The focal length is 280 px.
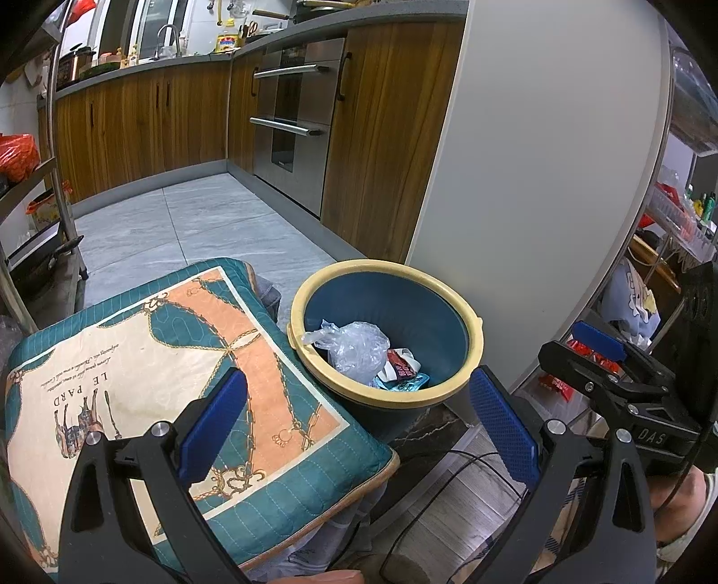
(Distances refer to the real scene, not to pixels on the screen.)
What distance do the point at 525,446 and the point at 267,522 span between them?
0.230m

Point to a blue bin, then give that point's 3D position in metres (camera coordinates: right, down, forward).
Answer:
[386,288], at (0.052, -0.011, 0.469)

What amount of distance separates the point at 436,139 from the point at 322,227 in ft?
1.696

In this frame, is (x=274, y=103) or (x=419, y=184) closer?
(x=419, y=184)

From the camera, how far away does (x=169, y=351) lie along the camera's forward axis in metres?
0.292

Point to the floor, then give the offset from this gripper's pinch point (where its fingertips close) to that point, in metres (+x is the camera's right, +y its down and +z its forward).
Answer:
(189, 225), offset (-0.701, -0.325, 0.848)

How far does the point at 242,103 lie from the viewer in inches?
42.78

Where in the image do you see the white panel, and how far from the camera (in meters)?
(539, 180), 0.283 meters

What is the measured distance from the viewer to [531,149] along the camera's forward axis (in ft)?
0.897

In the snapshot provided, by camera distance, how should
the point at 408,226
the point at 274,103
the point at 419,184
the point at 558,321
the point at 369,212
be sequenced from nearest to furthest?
the point at 558,321 → the point at 419,184 → the point at 408,226 → the point at 369,212 → the point at 274,103

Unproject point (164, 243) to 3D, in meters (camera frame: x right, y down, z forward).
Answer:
(-0.739, -0.196, 0.860)

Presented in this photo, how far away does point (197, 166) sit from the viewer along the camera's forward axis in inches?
53.27

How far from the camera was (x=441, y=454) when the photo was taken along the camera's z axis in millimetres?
465

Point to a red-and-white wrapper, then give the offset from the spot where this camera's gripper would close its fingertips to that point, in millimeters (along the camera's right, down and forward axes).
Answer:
(402, 366), offset (80, 91, 333)

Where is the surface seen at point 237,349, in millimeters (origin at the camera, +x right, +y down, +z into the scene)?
(-148, 68, 317)

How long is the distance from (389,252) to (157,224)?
1.016m

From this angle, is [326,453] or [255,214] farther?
[255,214]

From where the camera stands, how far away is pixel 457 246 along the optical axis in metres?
0.425

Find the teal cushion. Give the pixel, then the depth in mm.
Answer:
(135, 360), 268 mm

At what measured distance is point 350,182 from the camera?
0.718m

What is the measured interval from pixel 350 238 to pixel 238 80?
46.37 inches

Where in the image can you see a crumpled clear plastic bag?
(359, 346)

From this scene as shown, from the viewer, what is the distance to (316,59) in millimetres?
615
